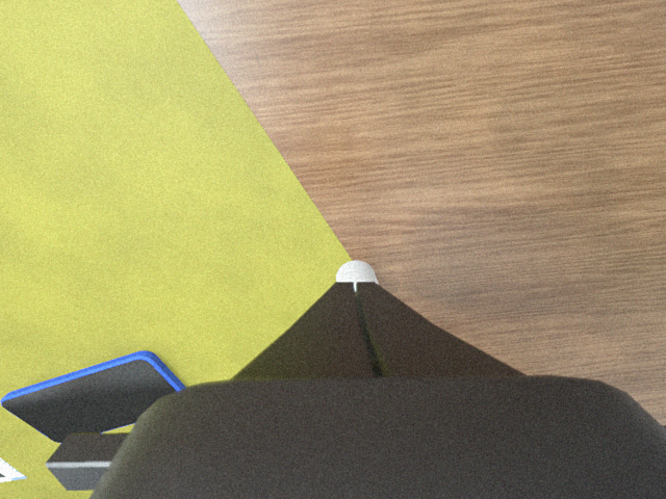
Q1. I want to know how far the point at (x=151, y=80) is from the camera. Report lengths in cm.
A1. 13.8 cm.

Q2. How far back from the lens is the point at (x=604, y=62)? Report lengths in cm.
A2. Maybe 14.3 cm.

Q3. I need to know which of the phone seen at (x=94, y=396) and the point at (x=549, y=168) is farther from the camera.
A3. It would be the phone seen at (x=94, y=396).

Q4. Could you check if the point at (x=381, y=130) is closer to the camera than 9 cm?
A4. Nope

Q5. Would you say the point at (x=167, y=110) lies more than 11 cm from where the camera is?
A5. Yep

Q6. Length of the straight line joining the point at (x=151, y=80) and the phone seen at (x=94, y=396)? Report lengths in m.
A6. About 0.251 m.

